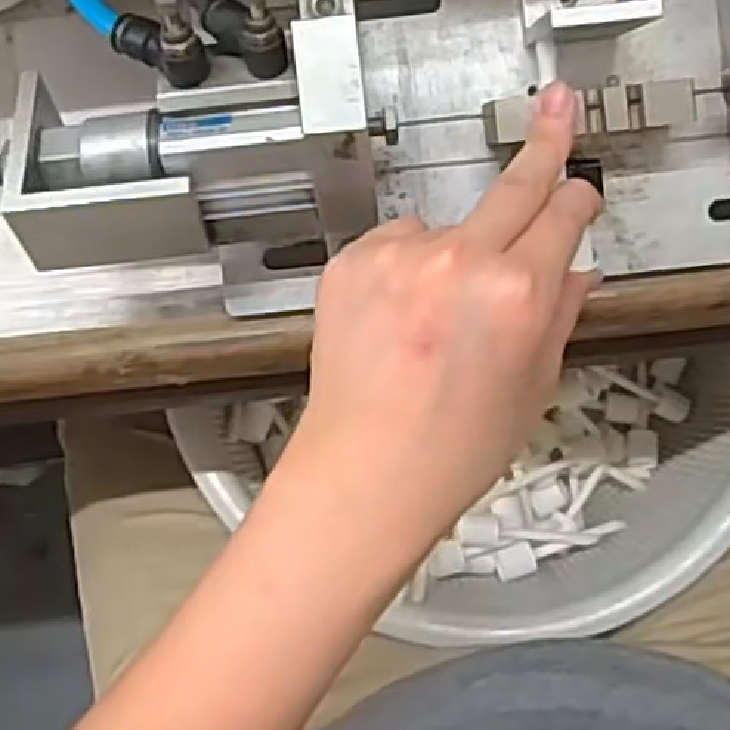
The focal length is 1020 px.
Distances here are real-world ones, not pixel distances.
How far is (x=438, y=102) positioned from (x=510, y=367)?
13.3 cm

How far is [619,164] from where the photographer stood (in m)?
0.379

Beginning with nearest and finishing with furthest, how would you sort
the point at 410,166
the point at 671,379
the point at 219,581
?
1. the point at 219,581
2. the point at 410,166
3. the point at 671,379

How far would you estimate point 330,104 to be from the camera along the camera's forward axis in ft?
1.018

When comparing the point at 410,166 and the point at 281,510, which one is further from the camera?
the point at 410,166

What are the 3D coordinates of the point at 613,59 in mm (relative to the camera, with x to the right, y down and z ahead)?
(95, -116, 372)

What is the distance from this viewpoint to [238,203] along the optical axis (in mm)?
343

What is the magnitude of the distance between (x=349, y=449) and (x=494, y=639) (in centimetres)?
28.3

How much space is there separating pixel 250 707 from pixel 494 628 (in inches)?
11.00

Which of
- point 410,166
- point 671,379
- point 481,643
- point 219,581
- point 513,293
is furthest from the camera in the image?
point 671,379

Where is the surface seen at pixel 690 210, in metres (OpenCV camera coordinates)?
(0.125, -0.060, 0.386)

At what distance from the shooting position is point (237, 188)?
335 mm

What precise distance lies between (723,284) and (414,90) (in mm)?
141

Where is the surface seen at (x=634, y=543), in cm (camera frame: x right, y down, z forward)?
(15.7, 9.9, 61.6)

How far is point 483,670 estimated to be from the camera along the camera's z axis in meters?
0.461

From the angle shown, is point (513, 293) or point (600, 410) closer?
point (513, 293)

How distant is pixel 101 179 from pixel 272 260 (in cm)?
7.7

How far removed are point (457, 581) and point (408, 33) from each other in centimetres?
35.3

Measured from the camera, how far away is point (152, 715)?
30.1 centimetres

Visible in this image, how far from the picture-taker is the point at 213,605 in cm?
30.7

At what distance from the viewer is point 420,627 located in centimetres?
55.8

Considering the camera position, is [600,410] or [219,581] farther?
[600,410]

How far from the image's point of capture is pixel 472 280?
0.923 feet
